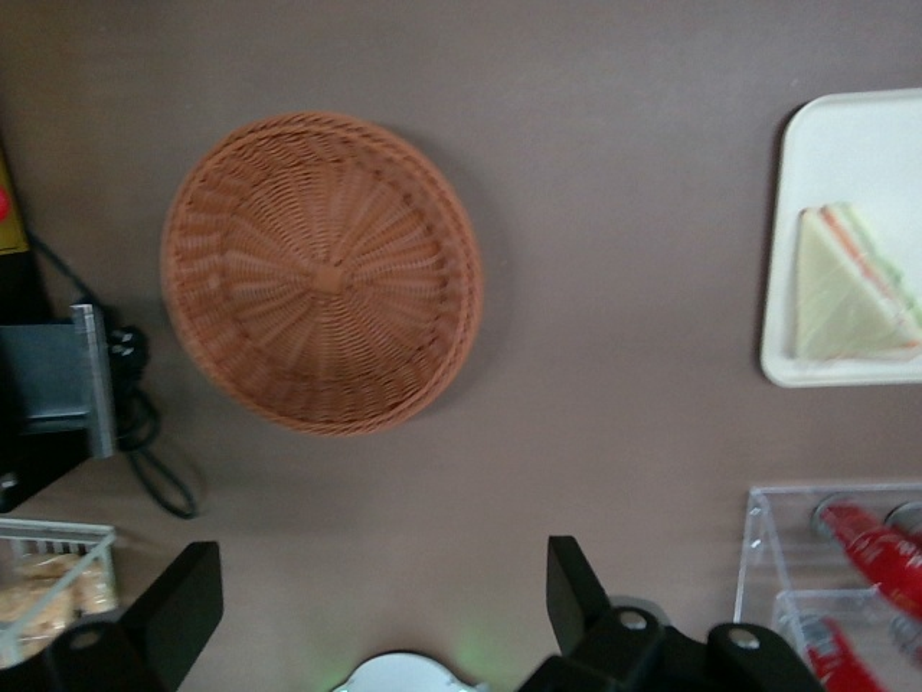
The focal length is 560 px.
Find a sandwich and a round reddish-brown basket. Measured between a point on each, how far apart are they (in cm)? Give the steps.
Sandwich: at (856, 309), depth ≈ 53.3 cm
Round reddish-brown basket: at (324, 274), depth ≈ 54.2 cm
Gap in the image plane ≈ 51.3 cm
Depth gap = 54.2 - 53.3 = 0.9 cm
Total distance = sqrt(gap in the image plane^2 + depth gap^2) = sqrt(51.3^2 + 0.9^2) = 51.3 cm
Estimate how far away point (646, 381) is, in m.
0.570
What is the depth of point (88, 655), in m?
0.094
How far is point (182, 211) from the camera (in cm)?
48.9
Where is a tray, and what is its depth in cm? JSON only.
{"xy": [853, 144], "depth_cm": 49.0}
